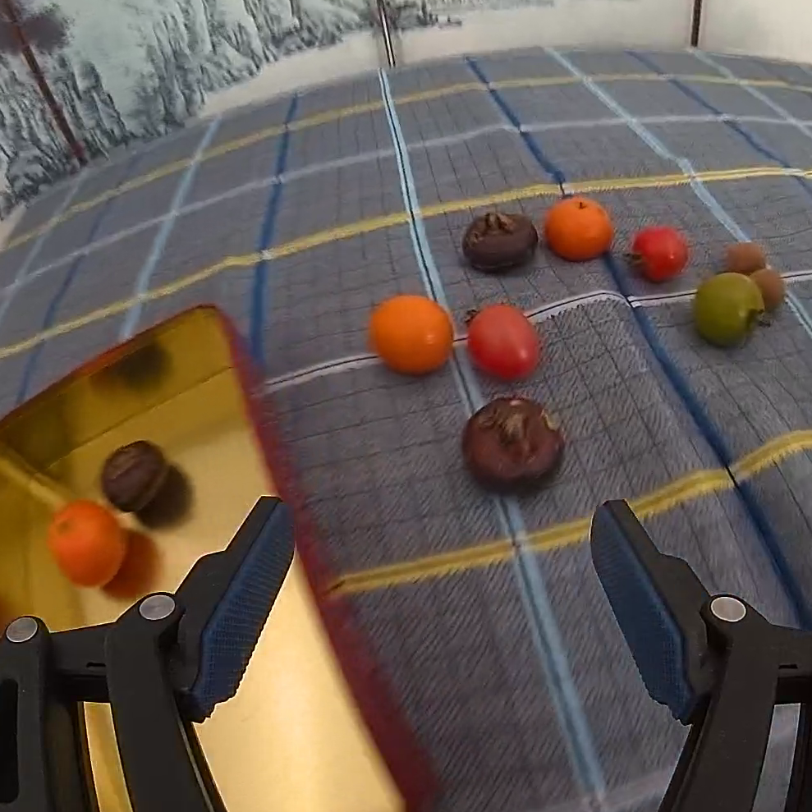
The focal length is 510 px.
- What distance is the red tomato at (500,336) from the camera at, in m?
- Roughly 0.219 m from the viewpoint.
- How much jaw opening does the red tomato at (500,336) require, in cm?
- I'd estimate 3.1 cm.
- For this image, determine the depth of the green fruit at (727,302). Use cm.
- Maybe 21.1 cm.
